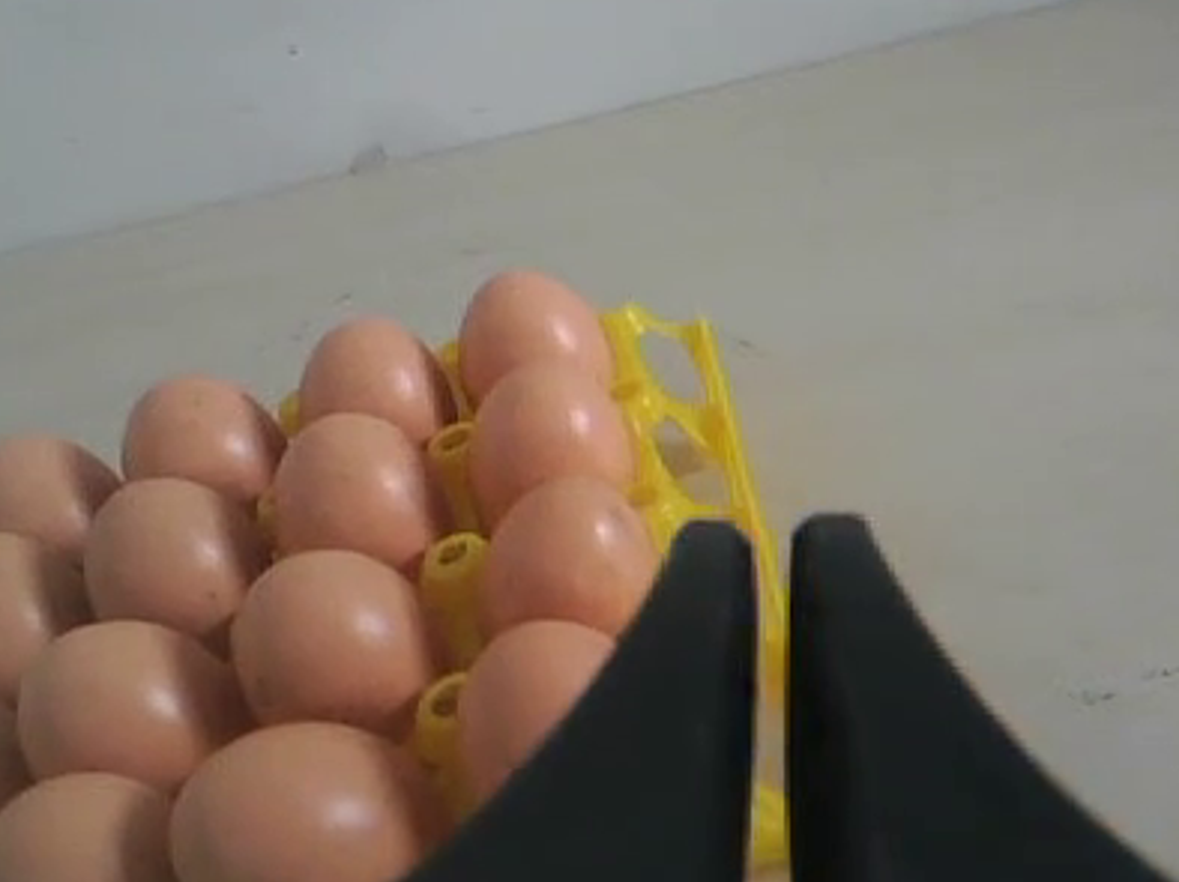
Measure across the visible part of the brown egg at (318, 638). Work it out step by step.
Real size ≈ 4.4 cm
Edges: (231, 632), (428, 647)
Apparent size = √((428 − 231)² + (647 − 632)²) = 198 px
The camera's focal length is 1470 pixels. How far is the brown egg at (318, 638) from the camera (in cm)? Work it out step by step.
Depth = focal length × real size ÷ apparent size = 1470 × 4.4 ÷ 198 = 32.7 cm
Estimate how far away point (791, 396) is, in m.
0.472
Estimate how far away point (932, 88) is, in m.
0.639
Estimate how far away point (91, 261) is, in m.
0.688
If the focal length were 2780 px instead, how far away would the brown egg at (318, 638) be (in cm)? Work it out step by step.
Depth = focal length × real size ÷ apparent size = 2780 × 4.4 ÷ 198 = 61.8 cm
